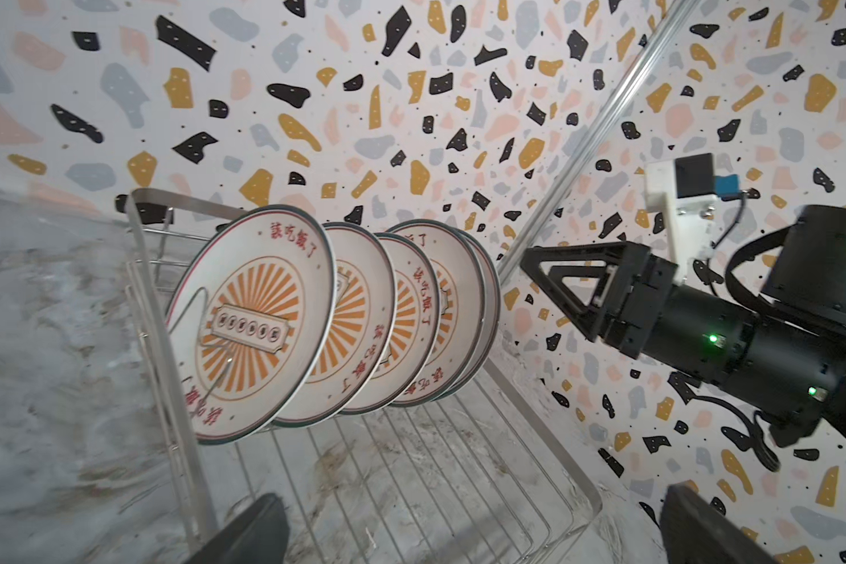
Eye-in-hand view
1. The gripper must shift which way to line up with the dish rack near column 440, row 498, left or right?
Hmm, left.
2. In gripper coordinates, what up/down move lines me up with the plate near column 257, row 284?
The gripper's vertical error to the plate near column 257, row 284, expressed in its own frame, is 4.6 centimeters down.
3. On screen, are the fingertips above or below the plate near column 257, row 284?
In the picture, the fingertips are below the plate near column 257, row 284.
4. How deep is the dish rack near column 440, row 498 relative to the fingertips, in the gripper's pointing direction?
Still 21.3 centimeters.
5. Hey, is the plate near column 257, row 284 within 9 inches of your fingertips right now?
Nope
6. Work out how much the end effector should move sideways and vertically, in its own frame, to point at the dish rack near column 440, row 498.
The gripper should go 3.1 centimeters to the left and 27.2 centimeters down.
